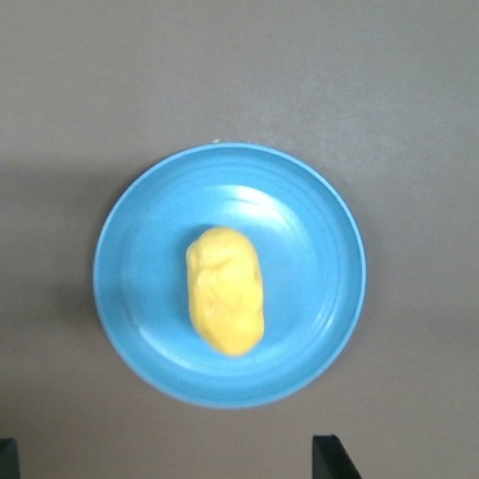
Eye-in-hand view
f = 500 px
### need to line the fingers up with the plate at (325, 327), which way, left or right?
a) left
b) right
b

### How far does the hand need to go straight ahead to be even with the plate at (325, 327)?
a) 431 millimeters
b) 1826 millimeters
c) 887 millimeters
d) 209 millimeters
d

